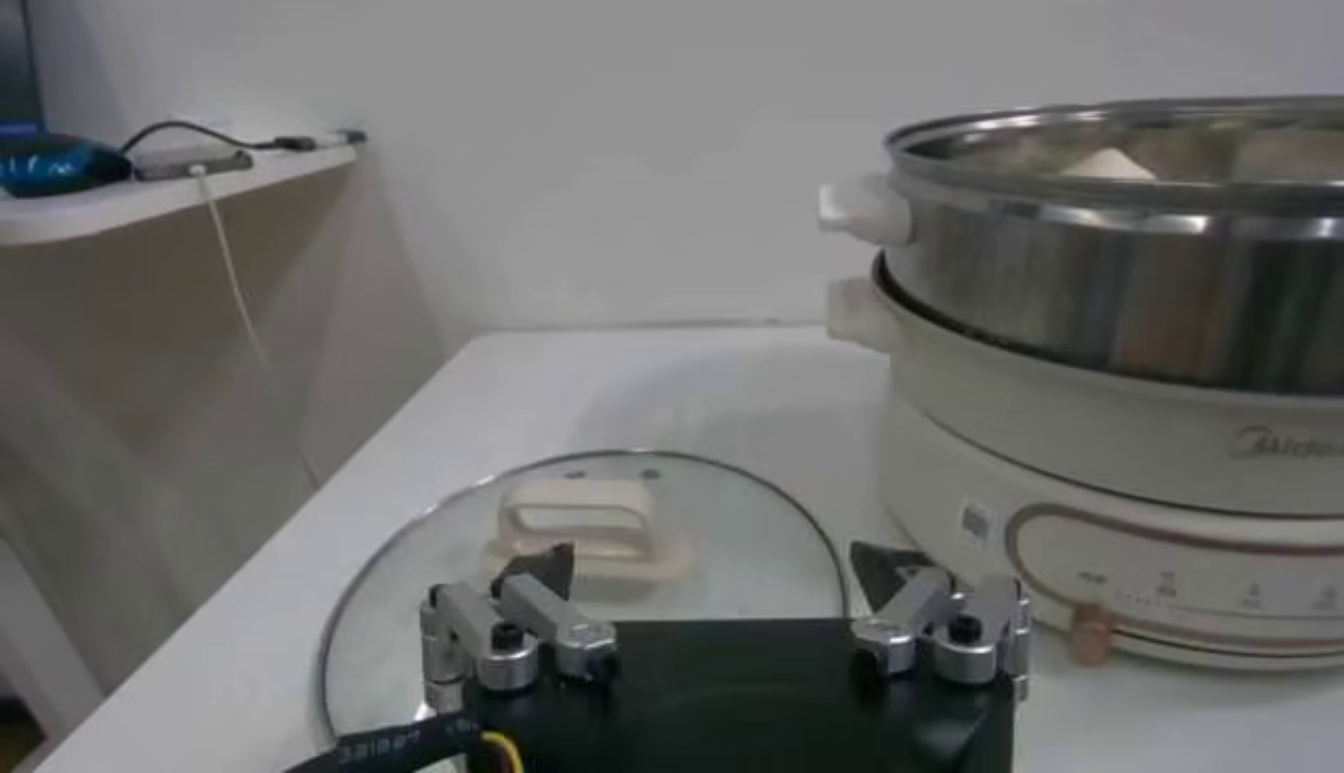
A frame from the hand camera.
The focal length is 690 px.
**Question:** Please tell me the depth of the white handle at column 862, row 209 as seen from the camera. (in m)
**Answer:** 0.345 metres

**Question:** Work out how far the lid at column 710, row 547 is from the camera's viewpoint. (in m)
**Answer:** 0.417 metres

**Question:** Determine whether the white handle at column 862, row 209 is narrower than 0.094 metres.
**Answer:** Yes

